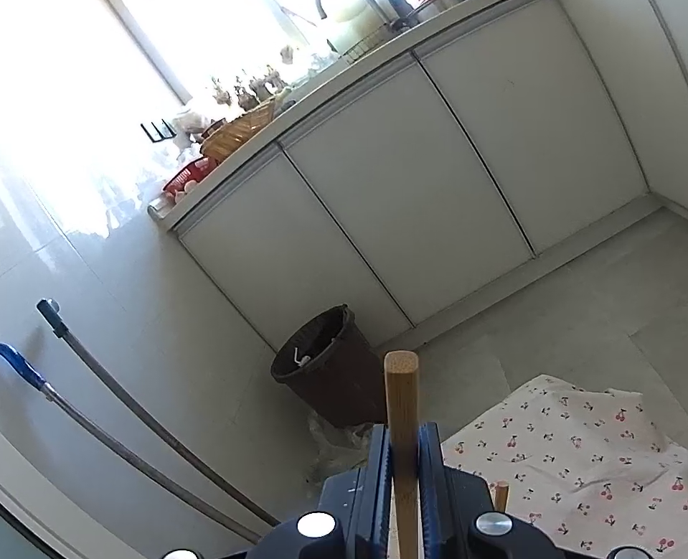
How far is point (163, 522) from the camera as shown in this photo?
65.8 centimetres

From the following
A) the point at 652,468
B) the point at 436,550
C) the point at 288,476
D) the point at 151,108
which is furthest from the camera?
the point at 151,108

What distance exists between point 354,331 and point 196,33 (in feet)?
4.70

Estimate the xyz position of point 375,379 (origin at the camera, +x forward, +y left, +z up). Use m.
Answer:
(1.082, -0.077, -0.247)

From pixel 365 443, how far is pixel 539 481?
64.6 centimetres

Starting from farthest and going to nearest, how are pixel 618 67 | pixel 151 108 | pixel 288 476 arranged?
1. pixel 151 108
2. pixel 288 476
3. pixel 618 67

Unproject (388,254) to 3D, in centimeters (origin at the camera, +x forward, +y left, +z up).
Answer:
(118.3, -11.8, 6.8)

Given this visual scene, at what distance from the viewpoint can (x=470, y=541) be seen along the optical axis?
66 mm

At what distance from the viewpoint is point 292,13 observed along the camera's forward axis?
4.951 ft

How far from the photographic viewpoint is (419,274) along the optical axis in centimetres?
120.2

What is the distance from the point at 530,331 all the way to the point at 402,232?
1.385 feet

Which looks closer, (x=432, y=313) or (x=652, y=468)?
(x=652, y=468)

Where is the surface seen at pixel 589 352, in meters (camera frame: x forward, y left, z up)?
(0.855, -0.535, -0.152)

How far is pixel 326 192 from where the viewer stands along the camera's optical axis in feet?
3.71

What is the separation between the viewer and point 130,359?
84.6 centimetres

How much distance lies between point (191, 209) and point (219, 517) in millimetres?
816

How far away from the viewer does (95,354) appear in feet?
2.53

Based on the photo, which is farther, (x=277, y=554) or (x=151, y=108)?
(x=151, y=108)

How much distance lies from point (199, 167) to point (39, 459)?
36.54 inches

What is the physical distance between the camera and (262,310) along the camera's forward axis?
128.6cm

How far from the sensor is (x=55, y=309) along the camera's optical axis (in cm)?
62.3

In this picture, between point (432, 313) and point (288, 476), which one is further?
point (432, 313)

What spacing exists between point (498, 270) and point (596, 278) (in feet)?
0.91
